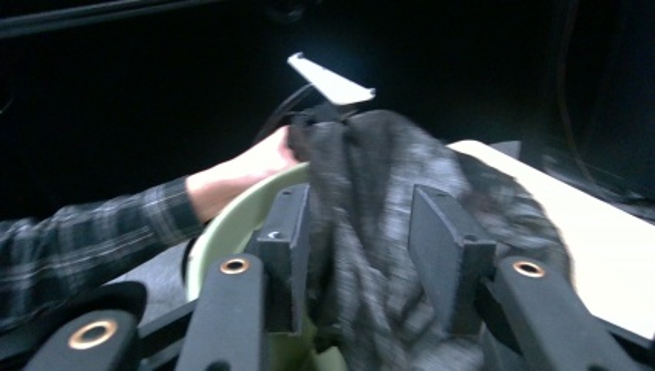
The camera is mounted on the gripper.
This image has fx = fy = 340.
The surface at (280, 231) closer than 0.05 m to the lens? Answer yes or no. No
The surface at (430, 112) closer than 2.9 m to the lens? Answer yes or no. Yes
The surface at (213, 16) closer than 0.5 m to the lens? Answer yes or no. No
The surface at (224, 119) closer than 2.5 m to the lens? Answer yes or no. Yes
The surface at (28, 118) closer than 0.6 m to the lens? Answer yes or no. No
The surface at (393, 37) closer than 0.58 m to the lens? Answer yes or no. No
